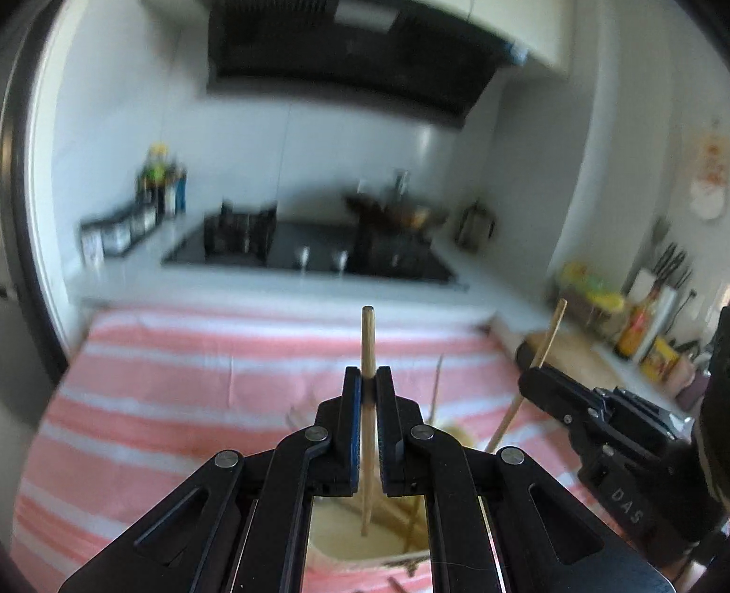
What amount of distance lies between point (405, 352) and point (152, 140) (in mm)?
1041

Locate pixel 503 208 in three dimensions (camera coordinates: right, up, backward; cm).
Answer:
(50.5, 32.3, -94.4)

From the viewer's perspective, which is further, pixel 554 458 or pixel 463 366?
pixel 463 366

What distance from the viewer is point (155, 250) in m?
0.591

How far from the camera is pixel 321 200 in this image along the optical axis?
101.4cm

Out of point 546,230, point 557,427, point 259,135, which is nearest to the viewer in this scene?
point 557,427

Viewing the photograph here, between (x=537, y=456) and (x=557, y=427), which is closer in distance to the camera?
(x=537, y=456)

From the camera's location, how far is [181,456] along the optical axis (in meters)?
0.266

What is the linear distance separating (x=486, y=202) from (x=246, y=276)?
3.045ft

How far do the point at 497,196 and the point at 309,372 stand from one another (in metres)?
0.934

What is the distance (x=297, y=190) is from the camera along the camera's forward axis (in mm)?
977

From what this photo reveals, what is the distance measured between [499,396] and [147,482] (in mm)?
566

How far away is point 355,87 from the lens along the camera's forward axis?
0.741 m

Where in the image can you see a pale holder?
(339, 536)

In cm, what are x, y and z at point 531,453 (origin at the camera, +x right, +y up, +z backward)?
(26.5, -24.7, -35.8)

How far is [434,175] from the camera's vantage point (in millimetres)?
1042

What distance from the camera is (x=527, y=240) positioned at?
0.831 metres

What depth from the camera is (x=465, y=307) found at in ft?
2.105

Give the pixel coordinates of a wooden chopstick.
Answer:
(367, 338)

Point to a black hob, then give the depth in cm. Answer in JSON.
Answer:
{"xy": [316, 253], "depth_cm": 73.4}
